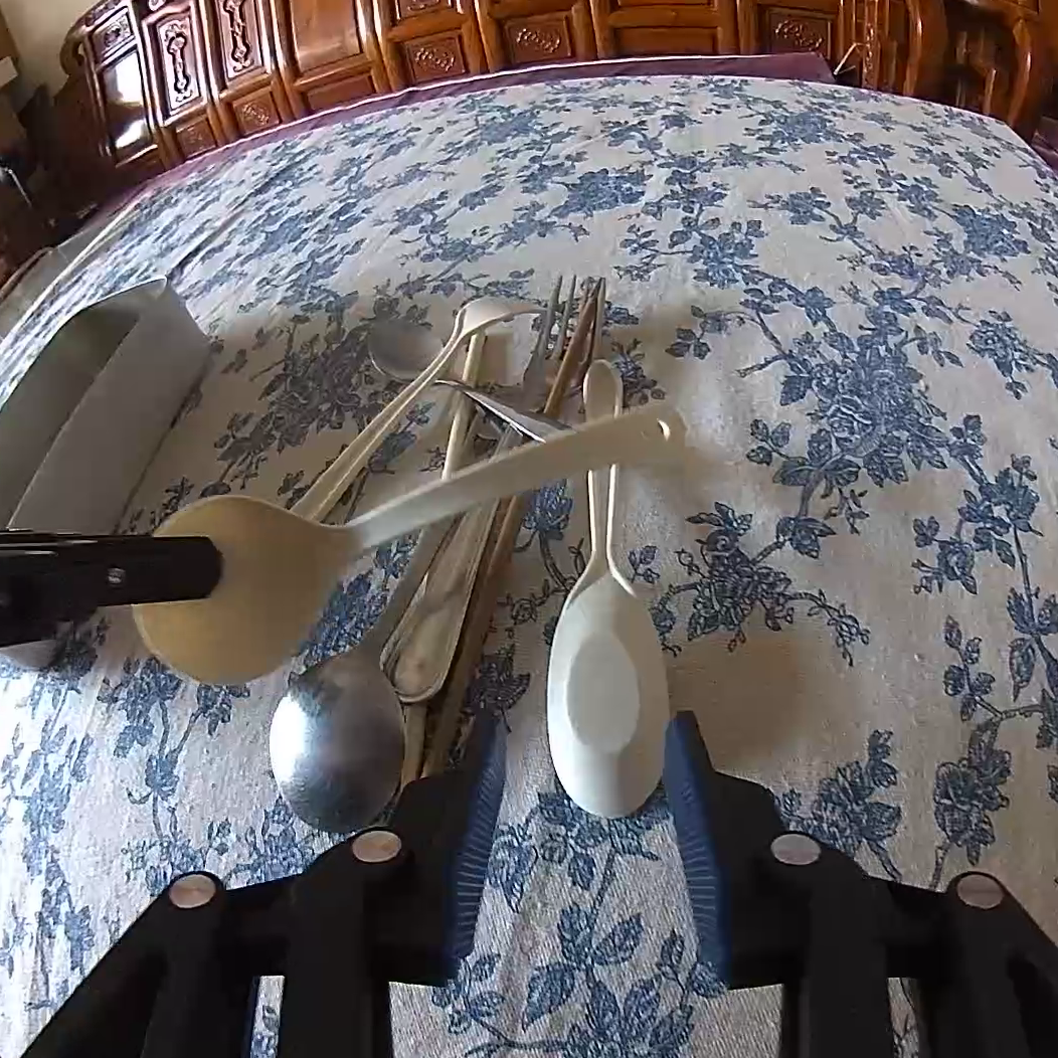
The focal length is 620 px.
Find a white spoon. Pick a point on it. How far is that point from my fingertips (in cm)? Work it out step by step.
Where the fingertips would meet: pixel (590, 749), depth ~ 12.9 cm
White spoon: pixel (607, 669), depth ~ 15.0 cm
Ahead = object depth - fingertip depth = 15.0 - 12.9 = 2.1 cm
Right of the fingertips ~ 0.5 cm
Down from the fingertips ~ -1.4 cm
Distance = sqrt(ahead**2 + right**2 + down**2) = sqrt(2.1**2 + 0.5**2 + (-1.4)**2) = 2.6 cm
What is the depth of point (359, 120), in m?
0.492
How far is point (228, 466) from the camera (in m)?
0.234
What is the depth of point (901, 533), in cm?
17.6
